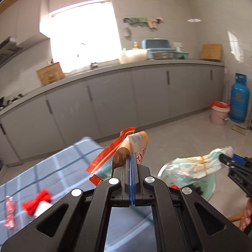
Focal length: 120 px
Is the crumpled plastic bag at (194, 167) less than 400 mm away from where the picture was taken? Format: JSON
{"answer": true}
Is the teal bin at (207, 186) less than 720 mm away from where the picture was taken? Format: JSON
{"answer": true}
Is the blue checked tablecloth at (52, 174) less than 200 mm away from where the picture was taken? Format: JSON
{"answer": false}
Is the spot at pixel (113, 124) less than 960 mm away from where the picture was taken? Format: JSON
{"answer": false}
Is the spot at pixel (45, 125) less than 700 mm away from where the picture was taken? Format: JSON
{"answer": false}
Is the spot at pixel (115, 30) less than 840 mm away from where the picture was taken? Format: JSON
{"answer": false}
